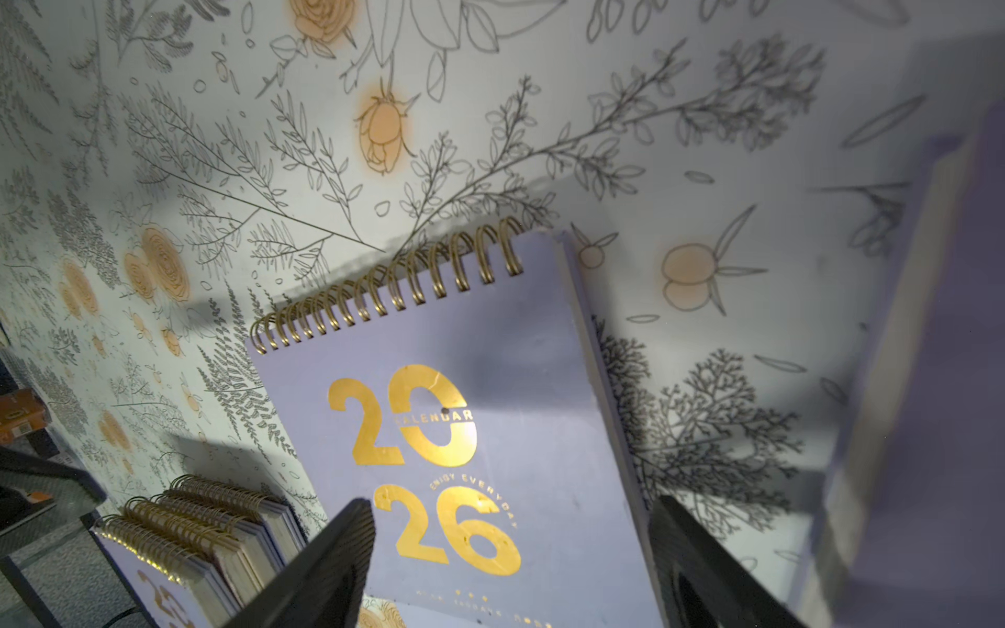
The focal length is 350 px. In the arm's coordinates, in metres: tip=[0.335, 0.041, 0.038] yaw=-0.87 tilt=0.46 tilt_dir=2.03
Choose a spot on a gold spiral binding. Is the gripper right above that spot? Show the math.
Gold spiral binding: at (455, 245)
Where the gripper would land: (528, 480)
Gap right in the image ≈ -0.026 m
Gap up in the image ≈ 0.064 m
Image right, in the arm's axes = (cos(yaw), sin(yaw)) = (cos(-0.87), sin(-0.87)) = (0.645, -0.764)
Image up, in the arm's axes = (-sin(yaw), cos(yaw)) = (0.764, 0.645)
Move = gap right × image right + gap up × image up = -0.026 × (0.645, -0.764) + 0.064 × (0.764, 0.645) = (0.032, 0.061) m
Target = tip + move = (0.335, 0.041) + (0.032, 0.061) = (0.367, 0.102) m
Length of the move = √(0.032² + 0.061²) = 0.069 m
Lined up (within 0.02 m)? 0.069 ≥ 0.02, so no
